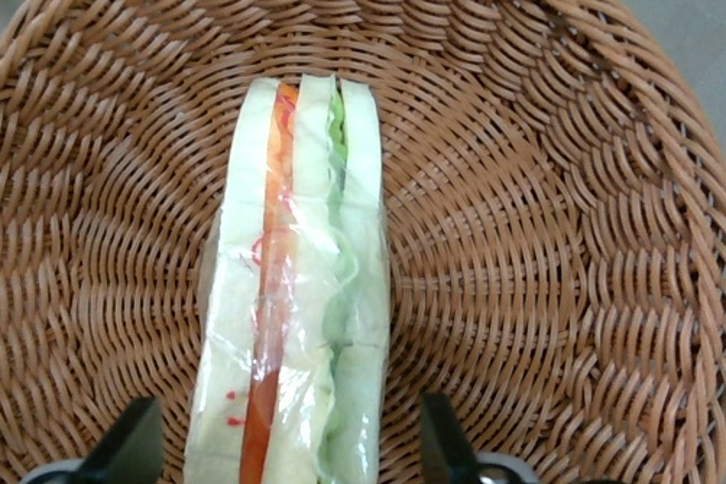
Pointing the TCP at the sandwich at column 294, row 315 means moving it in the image up.
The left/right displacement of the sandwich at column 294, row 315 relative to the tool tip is 0.4 cm right.
